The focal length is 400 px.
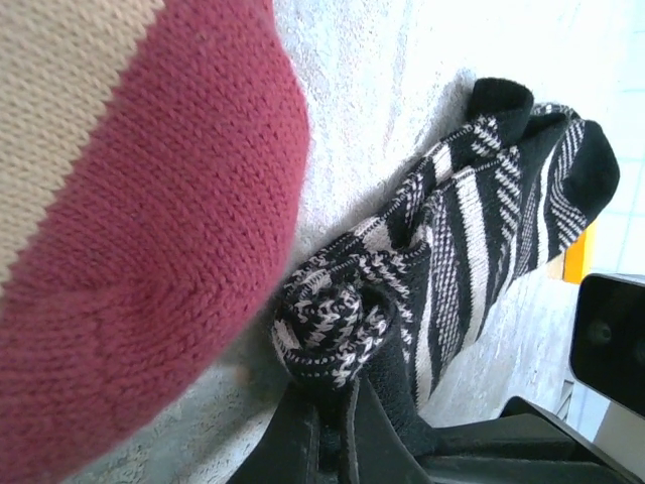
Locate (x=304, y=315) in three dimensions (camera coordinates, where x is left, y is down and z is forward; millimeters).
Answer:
(3, 15, 82)

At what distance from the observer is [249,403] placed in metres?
0.09

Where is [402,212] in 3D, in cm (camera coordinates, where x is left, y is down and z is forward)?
(-2.3, -0.9, 11.3)

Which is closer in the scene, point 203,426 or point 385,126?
point 203,426

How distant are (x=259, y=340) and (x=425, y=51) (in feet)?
0.32

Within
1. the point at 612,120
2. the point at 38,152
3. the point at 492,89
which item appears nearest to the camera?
the point at 38,152

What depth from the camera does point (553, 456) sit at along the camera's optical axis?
12.8 centimetres

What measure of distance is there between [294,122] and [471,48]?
0.12 metres

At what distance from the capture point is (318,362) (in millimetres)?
77

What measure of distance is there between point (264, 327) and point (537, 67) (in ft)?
0.65

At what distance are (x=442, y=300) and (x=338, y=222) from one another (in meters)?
0.04

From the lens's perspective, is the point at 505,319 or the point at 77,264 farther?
the point at 505,319

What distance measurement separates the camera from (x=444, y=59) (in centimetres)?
13.0

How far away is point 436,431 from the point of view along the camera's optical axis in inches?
4.82

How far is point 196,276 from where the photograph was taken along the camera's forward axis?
0.154ft

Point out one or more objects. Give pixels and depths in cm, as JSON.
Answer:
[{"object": "peach sock", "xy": [152, 232], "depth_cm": 4.7}, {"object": "black-and-white sock", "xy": [475, 232], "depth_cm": 12.5}]

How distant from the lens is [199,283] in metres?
0.05

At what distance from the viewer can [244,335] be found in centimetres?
8.7
